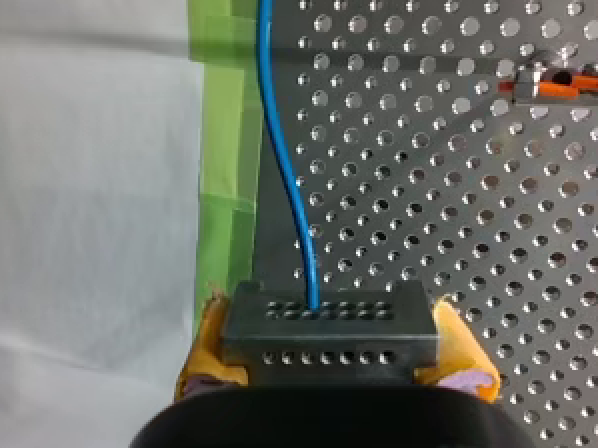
- closer one (the spot at x=379, y=181, the grey connector block seen at x=329, y=319): The grey connector block seen at x=329, y=319.
- closer one (the spot at x=37, y=303, the spot at x=513, y=141): The spot at x=513, y=141.
- range to the spot at x=569, y=445: 0.357 m.
